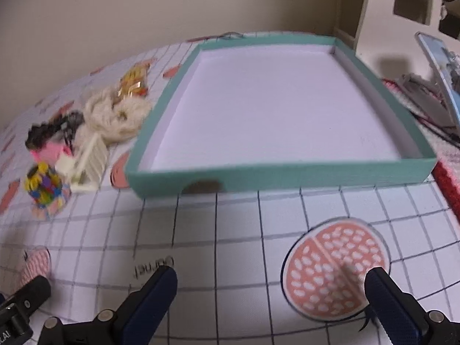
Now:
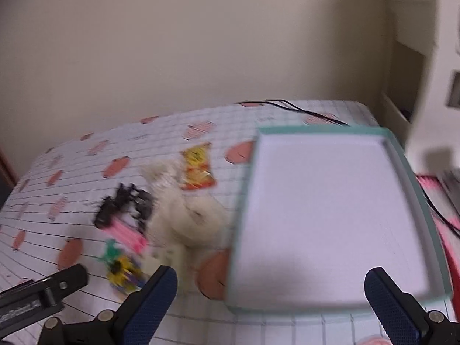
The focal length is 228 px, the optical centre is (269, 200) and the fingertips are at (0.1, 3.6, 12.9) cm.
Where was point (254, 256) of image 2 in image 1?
[175, 144]
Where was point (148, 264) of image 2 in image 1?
[62, 161]
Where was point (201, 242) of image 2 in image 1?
[121, 137]
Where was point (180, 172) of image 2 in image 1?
[114, 90]
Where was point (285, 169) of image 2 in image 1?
[221, 71]
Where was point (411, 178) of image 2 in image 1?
[364, 72]
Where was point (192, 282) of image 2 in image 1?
[106, 177]
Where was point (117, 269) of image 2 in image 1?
[33, 172]
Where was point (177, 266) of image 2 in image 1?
[87, 155]
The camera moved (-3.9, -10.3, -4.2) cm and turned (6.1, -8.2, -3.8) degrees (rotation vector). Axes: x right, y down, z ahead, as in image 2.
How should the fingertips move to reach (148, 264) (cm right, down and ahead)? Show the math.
In image 1: (62, 161)
Lens distortion: too large to triangulate
Estimated depth ~ 22.7 cm
Right of the camera ~ -13.8 cm
Down from the camera ~ 7.2 cm
From the fingertips = (right, down, depth) - fingertips = (-13.8, 7.2, 22.7) - (0.1, 3.6, 12.9) = (-13.9, 3.6, 9.8) cm
Would the fingertips close on that exact spot? no
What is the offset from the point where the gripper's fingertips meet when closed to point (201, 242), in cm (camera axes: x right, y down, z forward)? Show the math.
In image 1: (121, 137)
Lens distortion: too large to triangulate
Estimated depth ~ 25.7 cm
Right of the camera ~ -8.0 cm
Down from the camera ~ 4.9 cm
From the fingertips = (right, down, depth) - fingertips = (-8.0, 4.9, 25.7) - (0.1, 3.6, 12.9) = (-8.1, 1.3, 12.8) cm
Would the fingertips close on that exact spot? no
